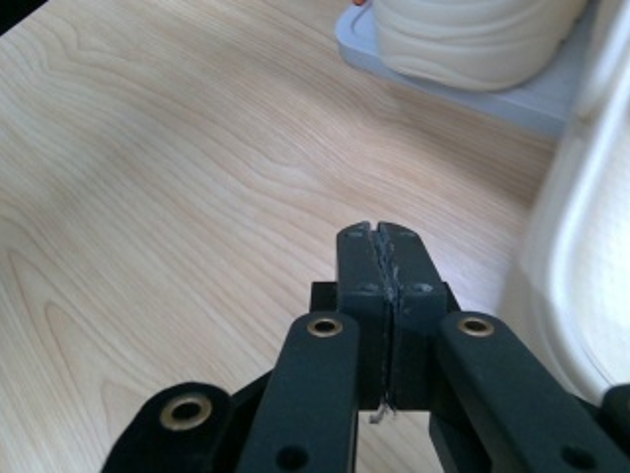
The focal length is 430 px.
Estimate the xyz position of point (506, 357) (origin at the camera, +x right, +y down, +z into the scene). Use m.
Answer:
(0.029, 0.018, 0.062)

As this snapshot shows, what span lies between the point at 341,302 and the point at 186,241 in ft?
0.497

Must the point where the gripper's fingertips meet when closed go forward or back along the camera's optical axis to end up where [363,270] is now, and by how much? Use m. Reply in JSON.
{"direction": "back", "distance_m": 0.028}

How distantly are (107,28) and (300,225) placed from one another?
0.247 meters

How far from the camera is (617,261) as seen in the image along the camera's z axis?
153 mm

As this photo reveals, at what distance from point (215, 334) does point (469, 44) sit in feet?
0.520

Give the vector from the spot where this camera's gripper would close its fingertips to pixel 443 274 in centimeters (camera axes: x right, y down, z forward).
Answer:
(3.7, 0.9, 5.8)

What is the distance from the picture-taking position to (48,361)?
203 mm

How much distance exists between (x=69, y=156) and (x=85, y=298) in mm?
103

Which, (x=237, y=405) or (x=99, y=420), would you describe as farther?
(x=99, y=420)

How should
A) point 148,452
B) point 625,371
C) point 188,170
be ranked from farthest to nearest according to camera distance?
point 188,170 → point 625,371 → point 148,452

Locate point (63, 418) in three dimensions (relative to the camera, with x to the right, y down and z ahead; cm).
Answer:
(-10.6, 7.7, 18.7)

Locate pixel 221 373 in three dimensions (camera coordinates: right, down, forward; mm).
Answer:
(-38, 56, 177)

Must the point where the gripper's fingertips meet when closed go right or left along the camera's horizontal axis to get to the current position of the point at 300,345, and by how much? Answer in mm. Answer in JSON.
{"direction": "left", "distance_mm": 18}

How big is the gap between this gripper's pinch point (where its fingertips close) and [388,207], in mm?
84

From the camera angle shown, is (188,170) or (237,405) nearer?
(237,405)

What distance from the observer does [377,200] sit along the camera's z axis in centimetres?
19.5

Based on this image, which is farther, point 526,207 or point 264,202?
point 264,202

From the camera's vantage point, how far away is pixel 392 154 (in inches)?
8.04

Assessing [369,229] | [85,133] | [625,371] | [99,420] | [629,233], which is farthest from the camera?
[85,133]

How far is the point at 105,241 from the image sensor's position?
8.97 inches

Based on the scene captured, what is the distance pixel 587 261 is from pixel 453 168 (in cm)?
6.7

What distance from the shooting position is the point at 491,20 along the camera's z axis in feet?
0.519

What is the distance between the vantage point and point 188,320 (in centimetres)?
19.2

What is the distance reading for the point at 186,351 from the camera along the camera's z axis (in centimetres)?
18.6

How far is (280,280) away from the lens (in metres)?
0.189

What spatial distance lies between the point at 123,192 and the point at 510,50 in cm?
20.5
